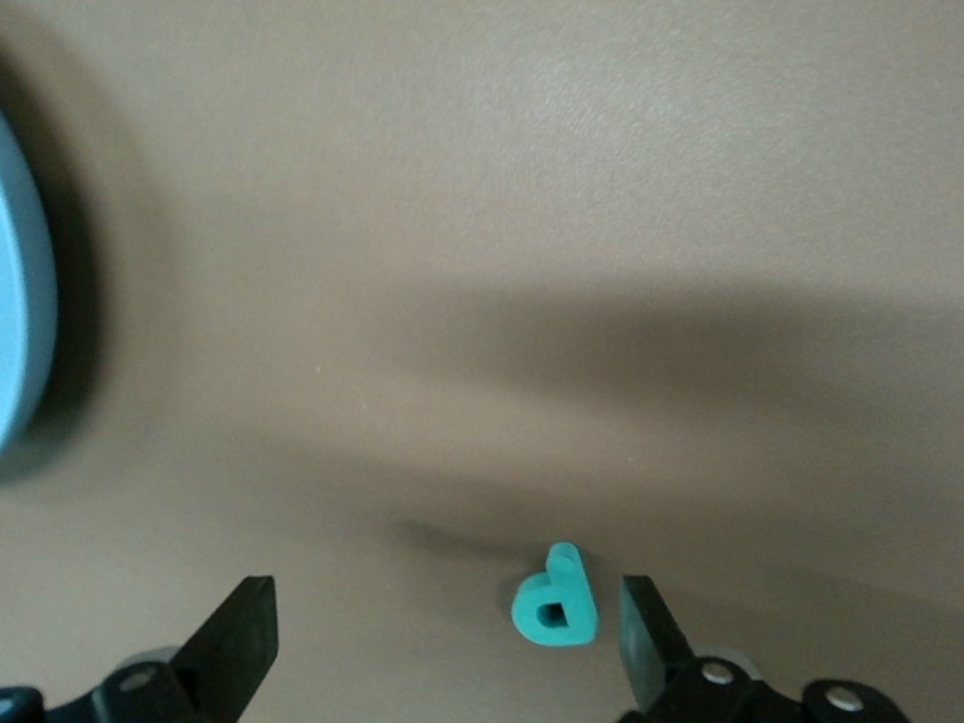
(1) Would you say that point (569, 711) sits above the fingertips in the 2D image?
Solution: No
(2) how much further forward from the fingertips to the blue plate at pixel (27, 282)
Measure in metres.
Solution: 0.024 m
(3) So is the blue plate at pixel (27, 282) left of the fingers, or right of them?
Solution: Left
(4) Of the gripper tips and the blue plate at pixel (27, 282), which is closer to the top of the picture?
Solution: The blue plate at pixel (27, 282)
